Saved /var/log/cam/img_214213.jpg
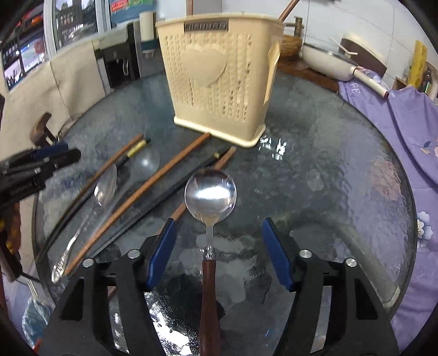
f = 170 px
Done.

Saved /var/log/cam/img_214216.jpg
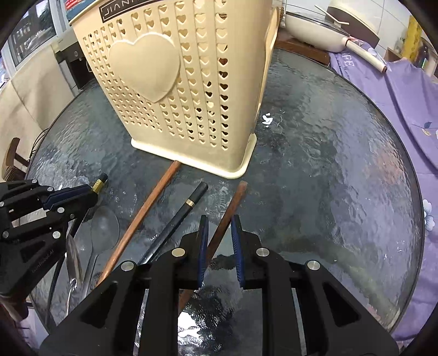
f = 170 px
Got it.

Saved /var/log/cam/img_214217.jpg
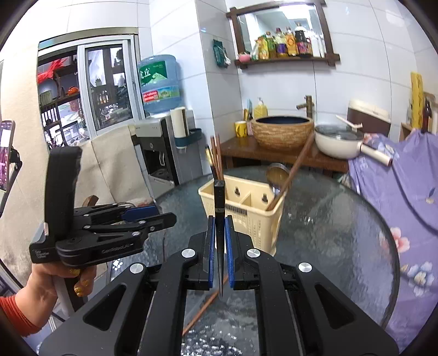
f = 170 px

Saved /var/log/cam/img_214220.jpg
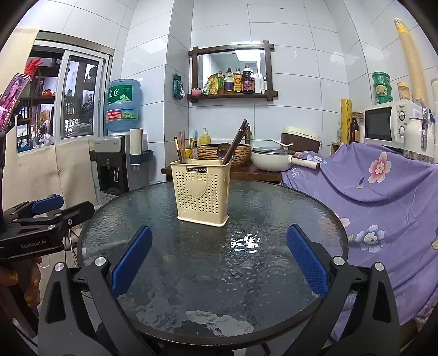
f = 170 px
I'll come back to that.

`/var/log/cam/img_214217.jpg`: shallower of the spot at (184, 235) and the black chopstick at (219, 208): The black chopstick at (219, 208)
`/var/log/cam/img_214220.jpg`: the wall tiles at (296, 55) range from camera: 108.0 centimetres
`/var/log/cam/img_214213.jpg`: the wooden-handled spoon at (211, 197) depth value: 13.4 centimetres
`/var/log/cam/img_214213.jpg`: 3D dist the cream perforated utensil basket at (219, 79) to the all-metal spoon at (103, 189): 16.9 centimetres
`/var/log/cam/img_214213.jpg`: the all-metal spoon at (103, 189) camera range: 14.6 centimetres
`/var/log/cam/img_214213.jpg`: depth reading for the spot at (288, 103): 30.7 centimetres
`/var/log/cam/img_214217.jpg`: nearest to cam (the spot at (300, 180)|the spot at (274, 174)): The spot at (274, 174)
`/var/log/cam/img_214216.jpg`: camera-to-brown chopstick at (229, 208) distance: 13.3 centimetres
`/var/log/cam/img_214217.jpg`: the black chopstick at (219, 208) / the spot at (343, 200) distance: 50.7 centimetres
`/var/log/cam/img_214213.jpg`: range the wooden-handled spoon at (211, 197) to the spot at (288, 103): 28.6 centimetres
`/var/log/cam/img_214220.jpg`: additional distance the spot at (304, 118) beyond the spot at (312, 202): 68.4 centimetres
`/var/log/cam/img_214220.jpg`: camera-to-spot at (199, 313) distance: 17.5 centimetres
